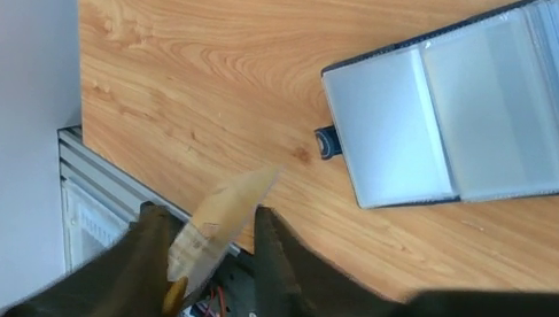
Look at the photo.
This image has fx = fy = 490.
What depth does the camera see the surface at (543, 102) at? 267 mm.
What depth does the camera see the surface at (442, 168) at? 311 mm.
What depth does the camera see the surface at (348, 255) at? 386 mm.
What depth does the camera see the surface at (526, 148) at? 276 mm.
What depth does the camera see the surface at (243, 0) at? 391 mm.
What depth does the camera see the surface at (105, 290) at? 80 mm.
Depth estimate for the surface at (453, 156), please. 302 mm.
